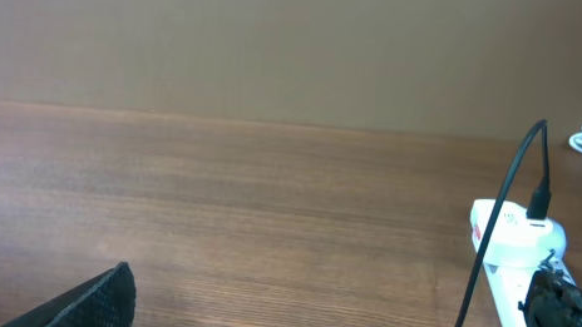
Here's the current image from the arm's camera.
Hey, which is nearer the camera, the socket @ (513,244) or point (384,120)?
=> The socket @ (513,244).
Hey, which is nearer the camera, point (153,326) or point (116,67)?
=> Point (153,326).
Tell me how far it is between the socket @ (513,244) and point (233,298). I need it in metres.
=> Around 0.231 metres.
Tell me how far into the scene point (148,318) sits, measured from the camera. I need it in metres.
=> Around 0.323 metres.
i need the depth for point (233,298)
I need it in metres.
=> Around 0.338 metres.
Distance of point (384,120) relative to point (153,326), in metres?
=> Around 0.435 metres.
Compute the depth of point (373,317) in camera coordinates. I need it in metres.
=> Around 0.318 metres.
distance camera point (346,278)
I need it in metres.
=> Around 0.354 metres.
